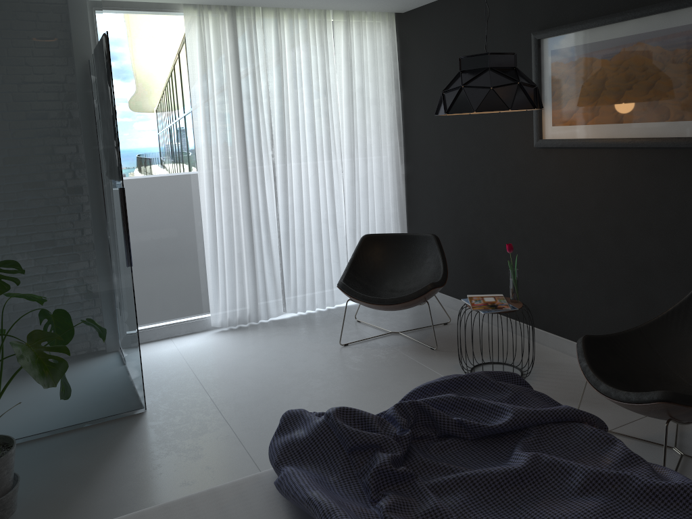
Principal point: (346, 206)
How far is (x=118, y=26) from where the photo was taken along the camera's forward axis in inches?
169

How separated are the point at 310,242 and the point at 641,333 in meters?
2.71

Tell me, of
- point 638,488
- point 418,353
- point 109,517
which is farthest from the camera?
point 418,353

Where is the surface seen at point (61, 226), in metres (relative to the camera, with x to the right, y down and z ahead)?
(-1.48, 0.10, 3.10)

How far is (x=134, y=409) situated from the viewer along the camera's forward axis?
132 inches

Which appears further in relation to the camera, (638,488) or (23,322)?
(23,322)

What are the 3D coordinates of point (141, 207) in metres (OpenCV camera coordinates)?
(-1.54, 0.01, 4.48)

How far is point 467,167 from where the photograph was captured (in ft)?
15.0

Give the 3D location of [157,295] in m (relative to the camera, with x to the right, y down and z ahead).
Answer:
(-1.45, 0.69, 4.59)

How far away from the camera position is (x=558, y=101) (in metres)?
3.69

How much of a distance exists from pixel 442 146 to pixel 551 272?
1412mm

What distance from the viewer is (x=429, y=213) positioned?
16.7 ft

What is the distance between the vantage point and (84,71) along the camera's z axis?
309 cm

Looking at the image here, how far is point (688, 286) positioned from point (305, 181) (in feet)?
9.42

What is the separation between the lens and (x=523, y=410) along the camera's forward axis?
1823mm

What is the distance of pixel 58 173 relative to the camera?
10.1 ft

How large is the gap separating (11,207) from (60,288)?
485 millimetres

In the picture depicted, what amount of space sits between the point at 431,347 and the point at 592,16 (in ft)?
7.57

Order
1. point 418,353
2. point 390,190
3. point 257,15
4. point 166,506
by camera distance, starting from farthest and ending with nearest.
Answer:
point 390,190, point 257,15, point 418,353, point 166,506

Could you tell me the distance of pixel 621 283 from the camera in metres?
3.43

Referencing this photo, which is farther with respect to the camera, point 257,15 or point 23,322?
point 257,15

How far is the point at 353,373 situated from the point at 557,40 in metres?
2.41

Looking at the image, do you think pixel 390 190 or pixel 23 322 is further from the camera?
pixel 390 190
